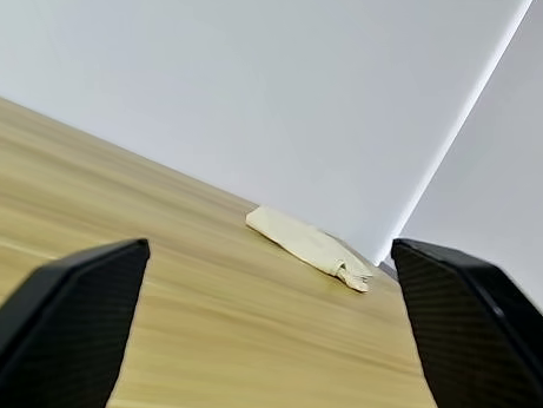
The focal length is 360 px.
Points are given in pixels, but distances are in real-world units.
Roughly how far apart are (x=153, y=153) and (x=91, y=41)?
0.188 m

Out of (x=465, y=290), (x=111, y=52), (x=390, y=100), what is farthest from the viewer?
(x=390, y=100)

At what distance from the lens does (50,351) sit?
5.5 cm

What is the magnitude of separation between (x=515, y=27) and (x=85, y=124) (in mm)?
843

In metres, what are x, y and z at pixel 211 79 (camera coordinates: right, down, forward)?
(-0.100, -0.205, 0.594)

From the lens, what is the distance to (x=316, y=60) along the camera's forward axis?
64.3 centimetres

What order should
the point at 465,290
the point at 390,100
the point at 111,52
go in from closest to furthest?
1. the point at 465,290
2. the point at 111,52
3. the point at 390,100

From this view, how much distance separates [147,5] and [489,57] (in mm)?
656

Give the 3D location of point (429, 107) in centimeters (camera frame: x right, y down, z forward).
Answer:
(31.4, -19.2, 76.5)

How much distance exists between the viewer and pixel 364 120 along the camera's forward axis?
72.3cm

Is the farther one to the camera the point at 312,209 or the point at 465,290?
the point at 312,209

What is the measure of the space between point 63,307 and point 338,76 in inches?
26.55

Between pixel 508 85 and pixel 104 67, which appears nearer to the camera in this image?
pixel 104 67

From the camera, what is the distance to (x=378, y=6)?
65.2 centimetres

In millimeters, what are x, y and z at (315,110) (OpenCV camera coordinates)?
(78, -170, 673)

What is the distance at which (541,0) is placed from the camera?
0.751 m

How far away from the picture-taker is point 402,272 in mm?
97

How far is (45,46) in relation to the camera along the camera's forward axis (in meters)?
0.503

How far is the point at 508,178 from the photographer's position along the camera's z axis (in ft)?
2.259

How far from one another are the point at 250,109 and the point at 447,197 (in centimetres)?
44.6

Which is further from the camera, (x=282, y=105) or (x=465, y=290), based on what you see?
(x=282, y=105)

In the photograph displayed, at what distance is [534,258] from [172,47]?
670mm

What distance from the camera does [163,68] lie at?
0.564 metres
